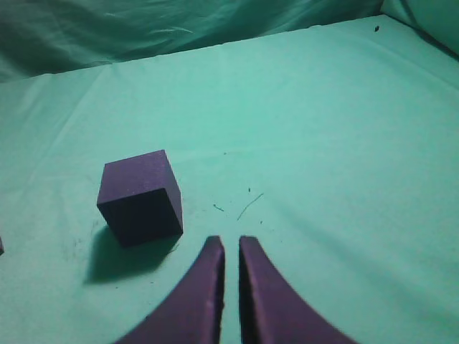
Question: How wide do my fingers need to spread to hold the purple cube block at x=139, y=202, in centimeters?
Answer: Best guess: 7.4 cm.

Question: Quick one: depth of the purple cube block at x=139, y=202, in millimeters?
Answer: 283 mm.

